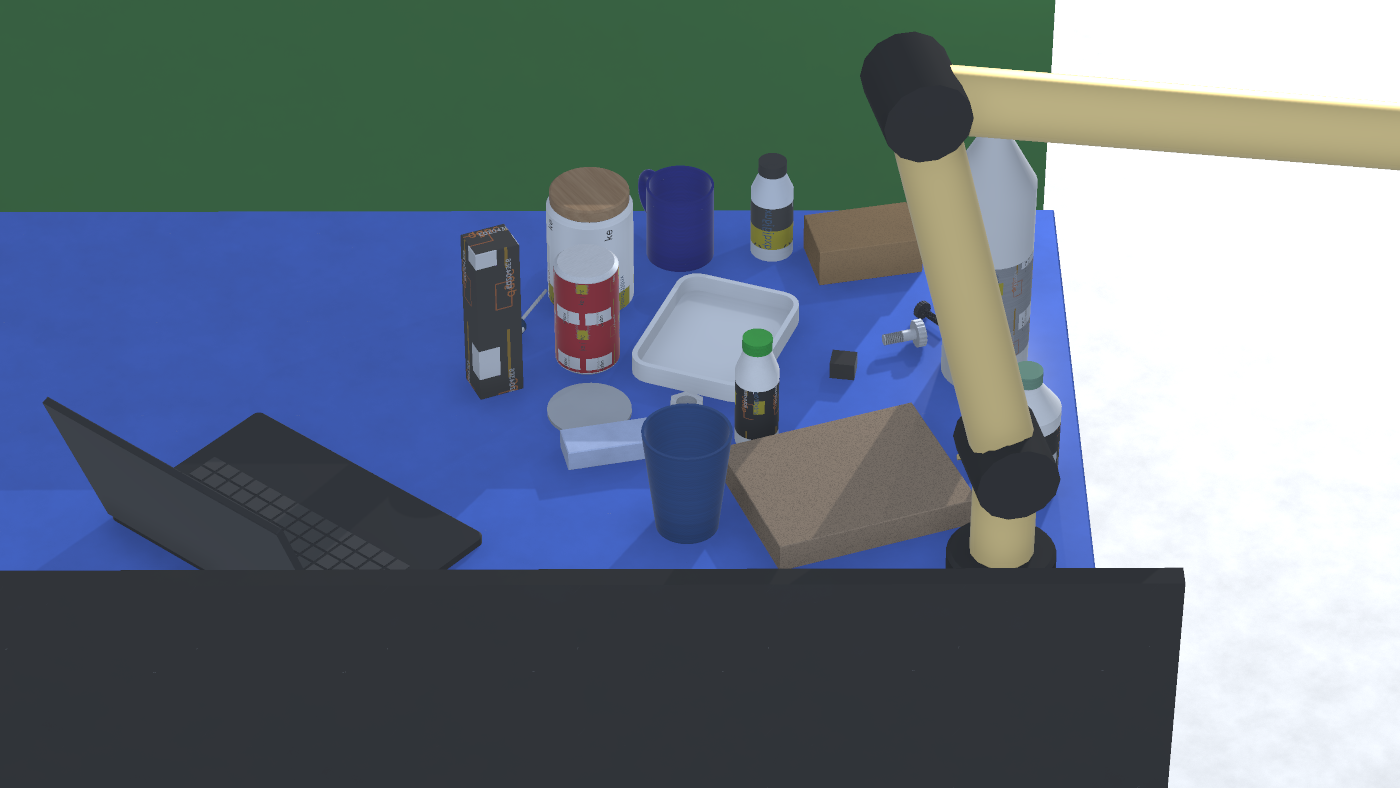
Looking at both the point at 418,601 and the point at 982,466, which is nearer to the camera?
the point at 418,601

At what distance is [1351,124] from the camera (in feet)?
13.135

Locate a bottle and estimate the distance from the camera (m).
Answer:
(772, 210), 4.642 m

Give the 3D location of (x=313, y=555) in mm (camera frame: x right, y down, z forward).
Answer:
(-372, 155, 4279)

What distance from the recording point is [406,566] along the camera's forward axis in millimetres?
4265

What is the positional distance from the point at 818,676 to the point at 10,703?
668 mm

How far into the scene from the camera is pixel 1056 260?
15.368 feet

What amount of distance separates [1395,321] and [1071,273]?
1.442ft

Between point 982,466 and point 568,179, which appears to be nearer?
point 982,466

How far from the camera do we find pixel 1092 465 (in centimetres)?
570.0

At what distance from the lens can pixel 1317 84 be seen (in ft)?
20.987

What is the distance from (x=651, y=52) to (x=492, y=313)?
1.863 ft

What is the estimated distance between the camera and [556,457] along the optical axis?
14.500ft

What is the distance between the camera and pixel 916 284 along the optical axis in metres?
4.650

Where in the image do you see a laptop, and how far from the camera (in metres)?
(274, 486), 4.364 metres

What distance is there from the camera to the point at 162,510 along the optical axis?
165.68 inches

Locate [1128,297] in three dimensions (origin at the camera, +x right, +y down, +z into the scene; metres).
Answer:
(0.577, -0.130, 5.988)

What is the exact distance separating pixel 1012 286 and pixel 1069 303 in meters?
1.561

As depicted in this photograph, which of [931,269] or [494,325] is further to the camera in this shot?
[494,325]
